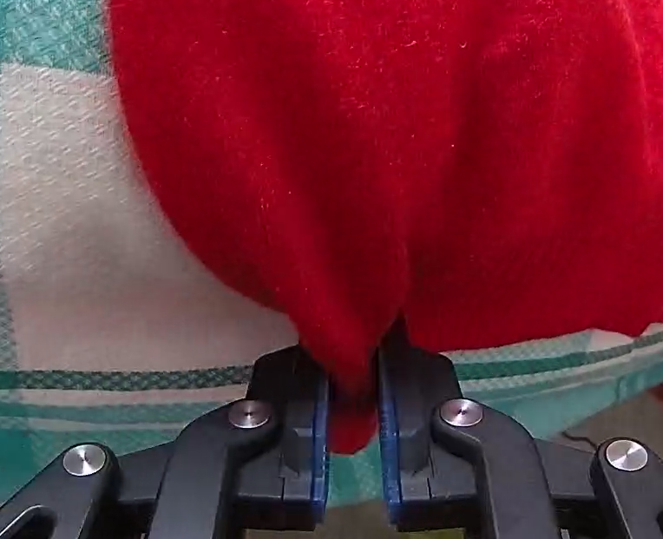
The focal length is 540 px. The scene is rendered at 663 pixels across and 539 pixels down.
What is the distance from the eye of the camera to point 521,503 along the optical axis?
6.4 cm

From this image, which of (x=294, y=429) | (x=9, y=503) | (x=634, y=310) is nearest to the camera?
(x=9, y=503)

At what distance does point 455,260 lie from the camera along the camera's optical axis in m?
0.10

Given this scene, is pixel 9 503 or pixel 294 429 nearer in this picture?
pixel 9 503

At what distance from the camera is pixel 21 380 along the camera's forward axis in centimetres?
8.3

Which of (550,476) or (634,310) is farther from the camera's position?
(634,310)

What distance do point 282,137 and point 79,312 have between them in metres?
0.04

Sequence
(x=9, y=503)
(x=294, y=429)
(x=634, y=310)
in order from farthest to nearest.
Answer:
(x=634, y=310) → (x=294, y=429) → (x=9, y=503)

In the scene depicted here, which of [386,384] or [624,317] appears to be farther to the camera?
[624,317]

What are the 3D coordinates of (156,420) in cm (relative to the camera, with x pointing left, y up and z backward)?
(3.4, -3.1, -9.9)

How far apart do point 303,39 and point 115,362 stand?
0.06 metres

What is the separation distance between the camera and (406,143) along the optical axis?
0.08 metres

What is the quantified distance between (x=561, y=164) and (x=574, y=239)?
1.9cm

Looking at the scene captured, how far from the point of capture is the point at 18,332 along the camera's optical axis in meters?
0.08

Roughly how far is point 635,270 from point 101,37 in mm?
125

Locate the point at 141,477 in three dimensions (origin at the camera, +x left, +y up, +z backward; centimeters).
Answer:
(2.9, -3.3, -7.4)

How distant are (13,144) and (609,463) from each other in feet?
0.32

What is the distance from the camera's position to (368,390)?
100mm

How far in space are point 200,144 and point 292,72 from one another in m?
0.02

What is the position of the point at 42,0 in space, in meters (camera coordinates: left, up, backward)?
(0.042, 0.036, -0.062)

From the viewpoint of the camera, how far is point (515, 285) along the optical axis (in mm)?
105

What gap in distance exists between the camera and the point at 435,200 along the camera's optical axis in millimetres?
88

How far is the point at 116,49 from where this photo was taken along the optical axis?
0.214 feet
